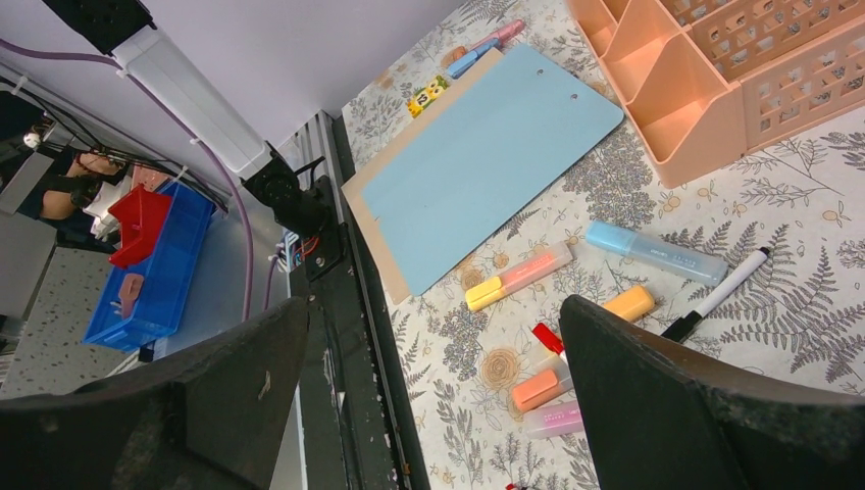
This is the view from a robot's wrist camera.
If the gripper moved sideways into the thin teal plastic folder, which side of the gripper, left or right, would lead into the contact, as the camera sees it?
right
Would turning the camera to the left make the leaf-printed cloth seen at (782, 201) drift toward the edge of the frame?
yes
